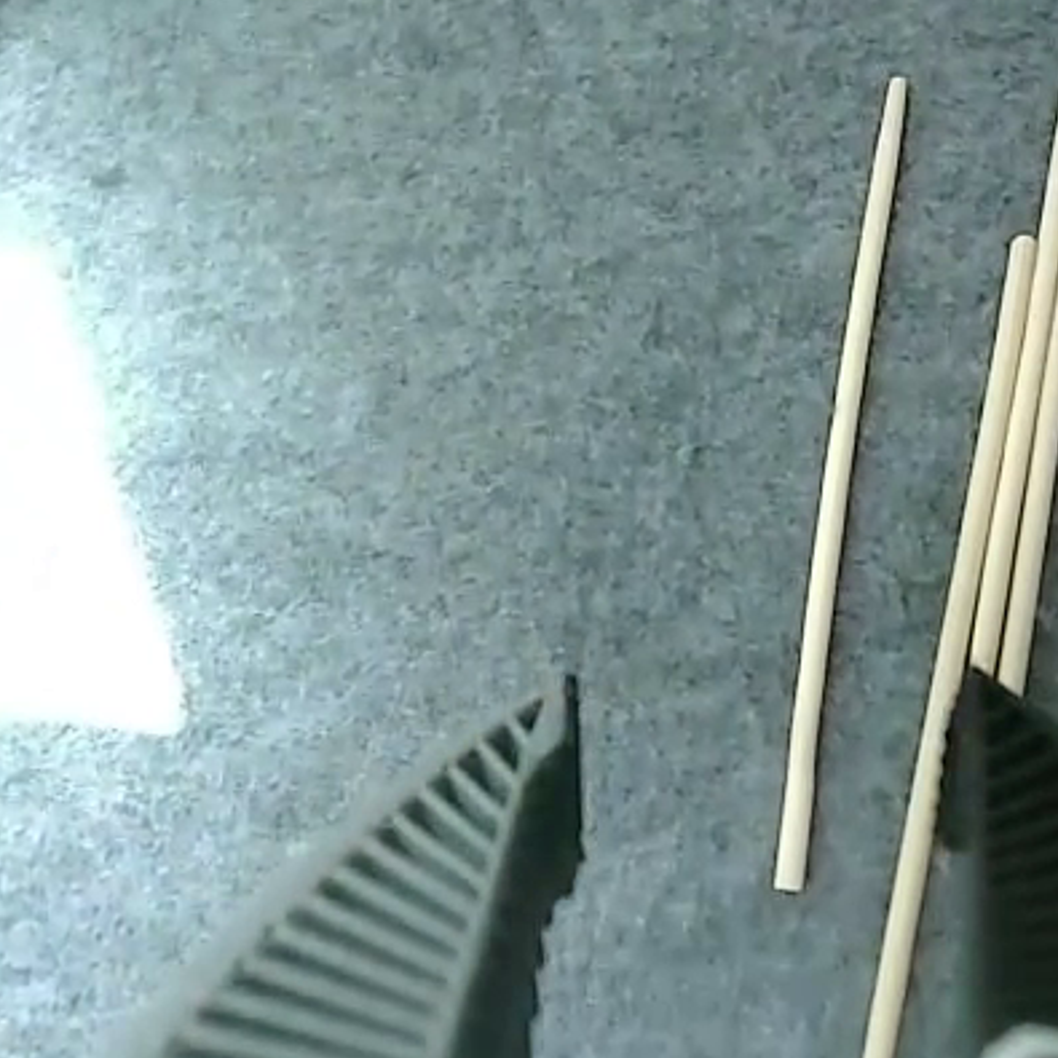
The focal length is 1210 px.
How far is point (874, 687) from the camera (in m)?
0.26
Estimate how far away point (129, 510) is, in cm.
30.0
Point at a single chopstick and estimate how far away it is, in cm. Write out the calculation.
Location: (845, 464)
Endpoints: (785, 891), (892, 78)
Size in pixels = √((892 - 785)² + (891 - 78)²) = 820 px
Physical size ≈ 19.2 cm
Depth = focal length × physical size / size in pixels = 1210 × 19.2 / 820 = 28.3 cm
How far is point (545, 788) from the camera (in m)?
0.11
